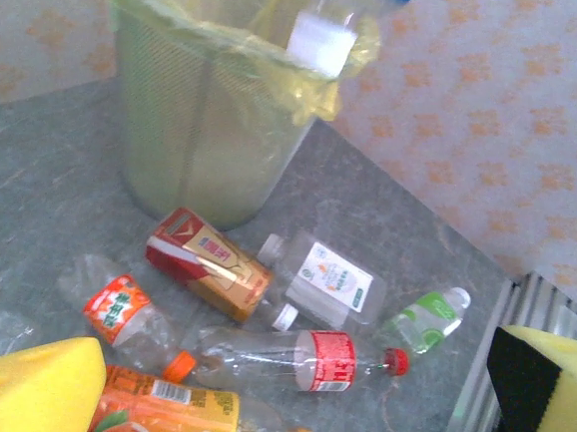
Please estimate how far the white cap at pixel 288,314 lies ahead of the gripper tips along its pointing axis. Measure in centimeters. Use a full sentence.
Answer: Measured along the approach axis, the fingertips are short of the white cap at pixel 288,314 by 27 cm.
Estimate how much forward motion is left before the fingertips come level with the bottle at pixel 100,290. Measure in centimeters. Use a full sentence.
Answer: The forward distance from the fingertips along the gripper's axis to the bottle at pixel 100,290 is 23 cm.
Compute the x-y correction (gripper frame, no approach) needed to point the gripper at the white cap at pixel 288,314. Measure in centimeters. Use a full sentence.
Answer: To line the gripper up with the white cap at pixel 288,314 in its own frame, it should move 1 cm to the left and 23 cm down.
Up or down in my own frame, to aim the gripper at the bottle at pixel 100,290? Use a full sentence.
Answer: For pointing at the bottle at pixel 100,290, the required vertical shift in the tool frame is down.
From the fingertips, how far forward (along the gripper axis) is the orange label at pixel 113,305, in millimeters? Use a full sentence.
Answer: The along-axis distance from the fingertips to the orange label at pixel 113,305 works out to 214 mm.
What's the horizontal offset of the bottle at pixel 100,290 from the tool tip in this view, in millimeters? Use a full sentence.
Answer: Relative to the jaws, the side-to-side position of the bottle at pixel 100,290 is 185 mm to the left.
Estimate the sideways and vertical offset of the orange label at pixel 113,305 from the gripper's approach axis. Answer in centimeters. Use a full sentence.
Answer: To line the gripper up with the orange label at pixel 113,305 in its own frame, it should move 17 cm to the left and 17 cm down.
